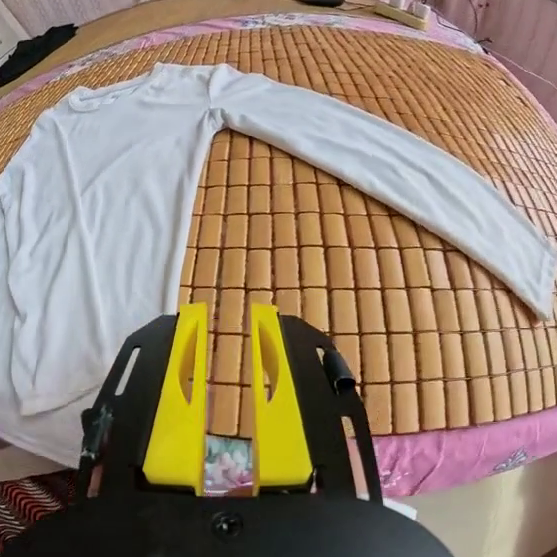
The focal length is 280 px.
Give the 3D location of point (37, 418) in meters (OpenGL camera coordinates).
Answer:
(-0.232, -0.135, -0.183)

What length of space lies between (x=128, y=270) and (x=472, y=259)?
1.137ft

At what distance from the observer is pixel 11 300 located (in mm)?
233

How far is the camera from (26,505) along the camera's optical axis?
0.729 ft

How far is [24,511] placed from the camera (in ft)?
0.677

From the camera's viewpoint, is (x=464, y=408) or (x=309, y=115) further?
(x=309, y=115)

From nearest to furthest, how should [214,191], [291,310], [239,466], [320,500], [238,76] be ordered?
[320,500] < [239,466] < [291,310] < [214,191] < [238,76]

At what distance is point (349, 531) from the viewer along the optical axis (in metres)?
0.040

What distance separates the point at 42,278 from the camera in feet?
0.801

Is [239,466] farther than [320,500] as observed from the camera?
Yes

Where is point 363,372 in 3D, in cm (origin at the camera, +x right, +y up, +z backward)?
(7.0, -7.3, -21.3)

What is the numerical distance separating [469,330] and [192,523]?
0.266 metres

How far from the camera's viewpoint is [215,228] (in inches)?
10.71

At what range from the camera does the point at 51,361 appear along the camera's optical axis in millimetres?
204

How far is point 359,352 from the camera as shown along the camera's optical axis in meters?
0.220

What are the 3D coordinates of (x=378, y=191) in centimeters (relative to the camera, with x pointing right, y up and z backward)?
(10.6, 9.1, -28.3)

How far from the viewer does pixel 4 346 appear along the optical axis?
20.7 cm

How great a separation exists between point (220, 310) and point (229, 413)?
87 millimetres

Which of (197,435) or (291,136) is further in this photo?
(291,136)

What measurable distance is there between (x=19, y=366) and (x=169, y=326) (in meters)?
0.259

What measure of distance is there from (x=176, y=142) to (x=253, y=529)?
0.394 metres

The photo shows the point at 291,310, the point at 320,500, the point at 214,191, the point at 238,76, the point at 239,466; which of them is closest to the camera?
the point at 320,500

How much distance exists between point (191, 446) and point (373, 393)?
7.17 inches
